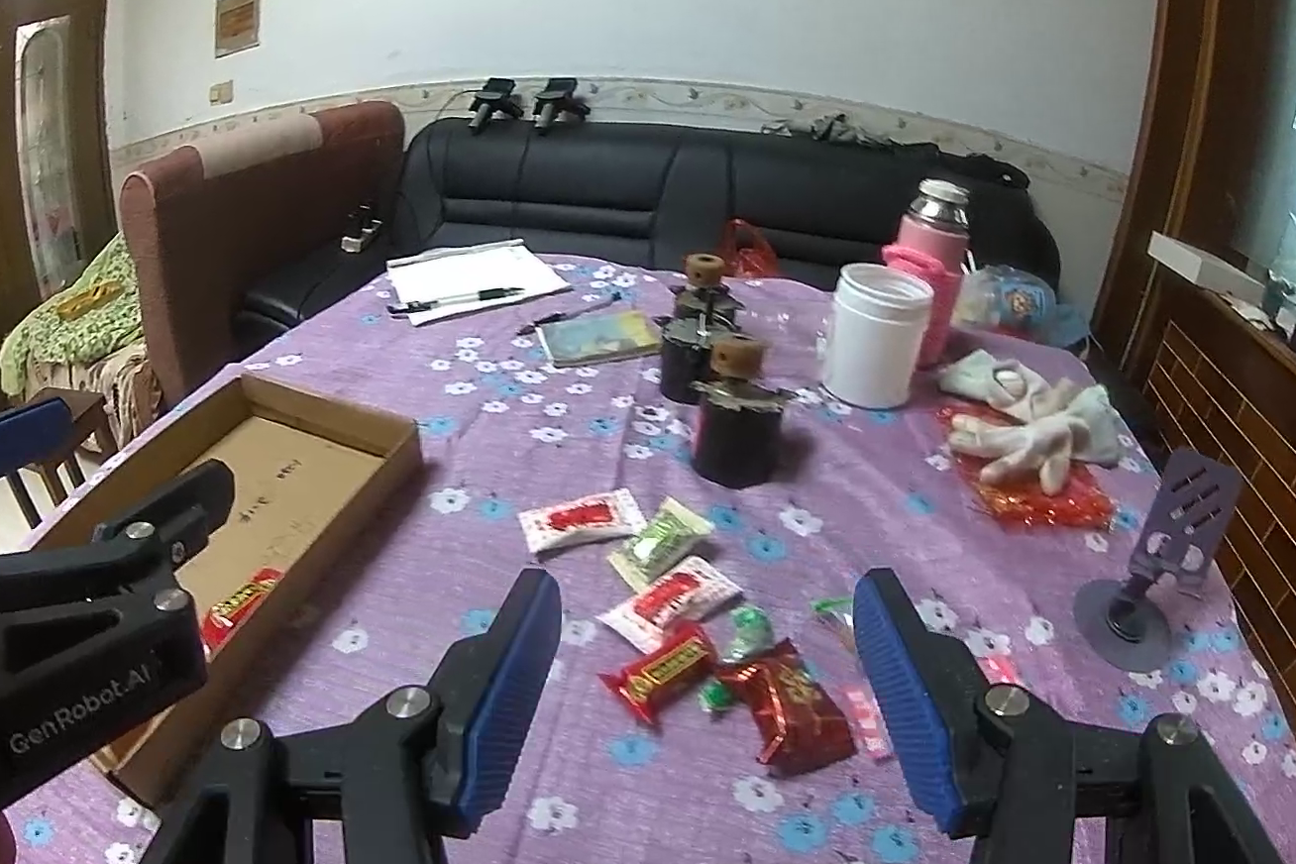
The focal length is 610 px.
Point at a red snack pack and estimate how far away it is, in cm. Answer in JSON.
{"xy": [798, 716], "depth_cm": 23.8}
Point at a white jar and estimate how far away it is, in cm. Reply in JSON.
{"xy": [880, 314], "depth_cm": 46.9}
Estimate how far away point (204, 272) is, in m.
1.023
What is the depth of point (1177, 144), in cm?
112.0
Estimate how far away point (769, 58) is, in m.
1.472
